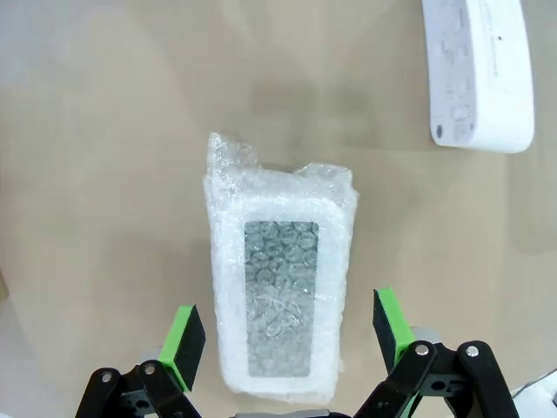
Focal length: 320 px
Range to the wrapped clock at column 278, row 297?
180 mm
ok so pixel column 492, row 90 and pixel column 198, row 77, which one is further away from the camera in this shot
Pixel column 198, row 77
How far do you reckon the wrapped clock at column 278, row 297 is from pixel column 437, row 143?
155 mm
